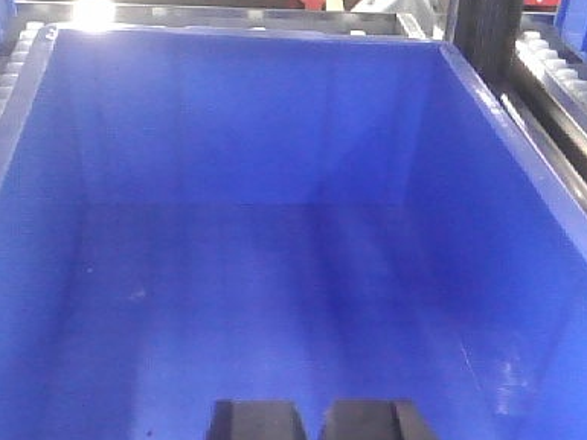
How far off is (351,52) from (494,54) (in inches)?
10.68

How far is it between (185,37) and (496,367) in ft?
1.209

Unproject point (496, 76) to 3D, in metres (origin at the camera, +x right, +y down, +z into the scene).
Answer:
(0.238, -0.168, 0.889)

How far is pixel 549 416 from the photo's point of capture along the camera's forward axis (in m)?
0.440

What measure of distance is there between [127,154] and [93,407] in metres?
0.263

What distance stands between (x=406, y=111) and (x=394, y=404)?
24.16 inches

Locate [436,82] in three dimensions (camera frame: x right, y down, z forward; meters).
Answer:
(0.127, -0.122, 0.674)

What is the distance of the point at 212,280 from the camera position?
0.632 metres

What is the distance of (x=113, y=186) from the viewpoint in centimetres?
70.4

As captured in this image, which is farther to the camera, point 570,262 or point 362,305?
point 362,305

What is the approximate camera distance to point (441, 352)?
0.571 m

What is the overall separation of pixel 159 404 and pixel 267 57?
31.4 cm

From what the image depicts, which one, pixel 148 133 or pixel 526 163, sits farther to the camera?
pixel 148 133

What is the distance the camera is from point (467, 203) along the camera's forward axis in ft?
1.934

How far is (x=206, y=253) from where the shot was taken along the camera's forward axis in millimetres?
663

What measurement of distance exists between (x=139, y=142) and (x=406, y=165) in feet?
0.826

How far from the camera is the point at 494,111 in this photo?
22.38 inches

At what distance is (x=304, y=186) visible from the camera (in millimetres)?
732

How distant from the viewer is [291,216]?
721 millimetres

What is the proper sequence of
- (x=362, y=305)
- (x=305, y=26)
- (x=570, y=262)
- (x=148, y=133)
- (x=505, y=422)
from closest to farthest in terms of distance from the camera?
(x=570, y=262)
(x=505, y=422)
(x=362, y=305)
(x=148, y=133)
(x=305, y=26)

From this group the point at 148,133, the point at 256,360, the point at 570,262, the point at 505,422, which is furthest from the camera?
the point at 148,133

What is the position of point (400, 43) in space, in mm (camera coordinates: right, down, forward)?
(94, -156, 674)

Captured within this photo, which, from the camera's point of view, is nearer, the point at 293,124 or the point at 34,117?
the point at 34,117
